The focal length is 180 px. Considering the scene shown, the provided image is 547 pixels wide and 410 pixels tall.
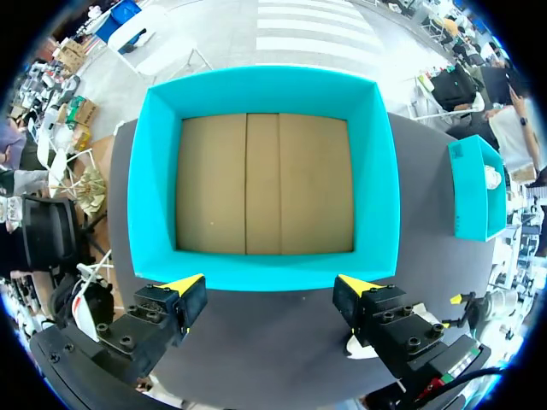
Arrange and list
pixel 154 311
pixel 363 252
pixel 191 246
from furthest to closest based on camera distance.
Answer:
pixel 191 246
pixel 363 252
pixel 154 311

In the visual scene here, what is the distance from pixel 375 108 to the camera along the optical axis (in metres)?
0.216

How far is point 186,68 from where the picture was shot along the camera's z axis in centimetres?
103.8

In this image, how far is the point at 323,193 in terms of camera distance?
1.091ft

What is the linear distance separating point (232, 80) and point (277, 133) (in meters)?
0.139

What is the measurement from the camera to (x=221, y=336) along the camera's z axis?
0.336 meters

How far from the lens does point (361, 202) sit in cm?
30.2

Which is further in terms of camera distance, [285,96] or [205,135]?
[205,135]

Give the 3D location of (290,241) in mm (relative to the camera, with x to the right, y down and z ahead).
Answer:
(34, 59, 330)

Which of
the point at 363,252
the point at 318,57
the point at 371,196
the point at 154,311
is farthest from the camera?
the point at 318,57

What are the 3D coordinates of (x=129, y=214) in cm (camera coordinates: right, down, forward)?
(-19.8, 0.7, 19.5)

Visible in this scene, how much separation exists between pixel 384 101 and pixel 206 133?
1.482m

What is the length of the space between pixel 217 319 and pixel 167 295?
0.343 m

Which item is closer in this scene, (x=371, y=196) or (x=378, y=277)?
(x=378, y=277)

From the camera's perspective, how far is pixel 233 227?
32.9cm

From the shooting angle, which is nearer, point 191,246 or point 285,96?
point 285,96

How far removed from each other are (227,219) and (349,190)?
244 mm

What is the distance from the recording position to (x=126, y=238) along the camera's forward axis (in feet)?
1.087

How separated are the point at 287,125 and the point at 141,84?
1.677m

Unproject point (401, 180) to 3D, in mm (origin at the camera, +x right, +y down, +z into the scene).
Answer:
(304, -68, 341)

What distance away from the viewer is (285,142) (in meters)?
0.330

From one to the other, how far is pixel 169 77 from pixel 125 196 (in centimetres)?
137.7

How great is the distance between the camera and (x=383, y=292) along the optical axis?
6.9 cm
